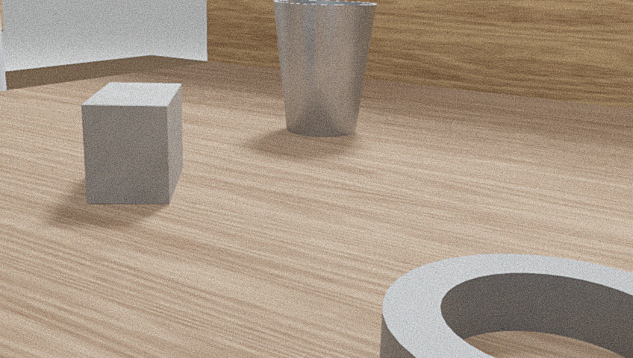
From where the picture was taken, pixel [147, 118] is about 40.8 cm away.
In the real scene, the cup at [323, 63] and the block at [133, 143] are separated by 21.2 cm, point to point.
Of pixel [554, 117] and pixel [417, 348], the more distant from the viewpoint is pixel [554, 117].
